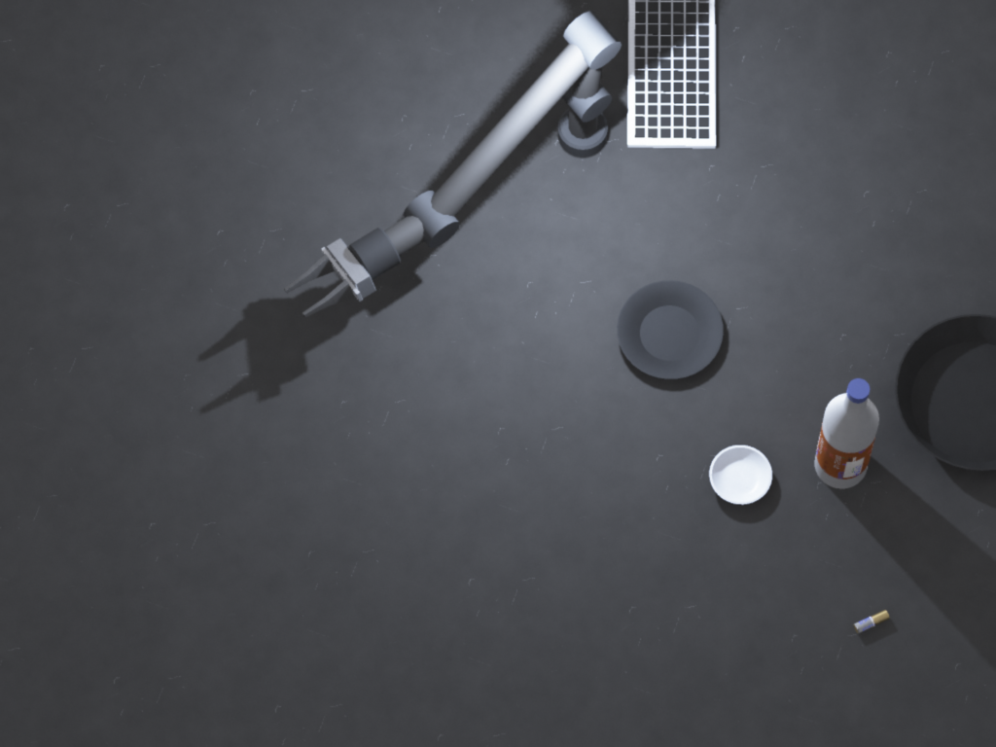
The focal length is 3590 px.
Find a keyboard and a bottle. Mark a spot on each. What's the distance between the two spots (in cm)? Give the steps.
Keyboard: pixel (671, 74), depth ≈ 535.5 cm
Bottle: pixel (847, 437), depth ≈ 494.9 cm
Gap across the image ≈ 57.9 cm
Depth gap = 535.5 - 494.9 = 40.6 cm
Distance = √(gap across the image² + depth gap²) = √(57.9² + 40.6²) = 70.7 cm
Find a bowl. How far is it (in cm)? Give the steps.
Location: (740, 475)
Opposite edges: (710, 474), (771, 474)
Size in the image = 771 - 710 = 61 px
True size ≈ 8.7 cm
Depth = focal length · true size / size in the image = 3590 · 8.7 / 61 = 512.0 cm
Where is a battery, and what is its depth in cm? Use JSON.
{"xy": [871, 622], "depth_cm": 504.4}
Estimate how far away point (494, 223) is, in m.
5.29
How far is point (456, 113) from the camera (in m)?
5.35
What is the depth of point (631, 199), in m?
5.30
